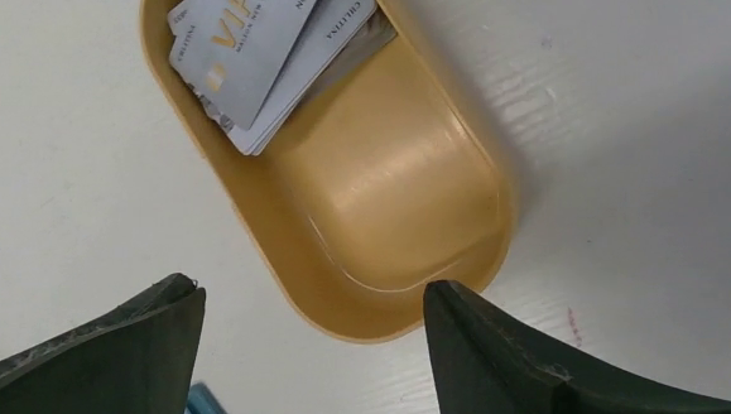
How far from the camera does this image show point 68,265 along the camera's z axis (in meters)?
0.33

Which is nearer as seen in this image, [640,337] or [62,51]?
[640,337]

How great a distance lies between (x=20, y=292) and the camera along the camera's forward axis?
1.165ft

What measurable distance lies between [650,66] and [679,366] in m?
0.12

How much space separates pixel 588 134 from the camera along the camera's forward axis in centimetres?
21.9

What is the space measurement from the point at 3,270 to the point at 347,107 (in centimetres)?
28.5

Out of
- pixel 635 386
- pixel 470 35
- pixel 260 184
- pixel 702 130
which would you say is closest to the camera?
pixel 635 386

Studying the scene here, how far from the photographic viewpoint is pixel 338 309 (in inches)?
9.44

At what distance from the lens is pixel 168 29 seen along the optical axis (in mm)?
251

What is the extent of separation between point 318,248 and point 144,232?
0.12 metres

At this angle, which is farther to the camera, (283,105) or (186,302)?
(283,105)

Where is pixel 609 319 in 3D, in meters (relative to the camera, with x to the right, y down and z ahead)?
(0.097, 0.045, 0.224)

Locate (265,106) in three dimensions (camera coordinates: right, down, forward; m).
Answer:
(-0.043, -0.043, 0.232)

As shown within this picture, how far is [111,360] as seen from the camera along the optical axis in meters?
0.09

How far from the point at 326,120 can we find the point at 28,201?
0.22 metres

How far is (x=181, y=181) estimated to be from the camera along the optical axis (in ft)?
0.96

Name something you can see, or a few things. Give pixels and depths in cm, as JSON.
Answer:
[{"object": "orange oval tray", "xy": [395, 202], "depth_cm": 24.8}]

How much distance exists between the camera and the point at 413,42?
202mm
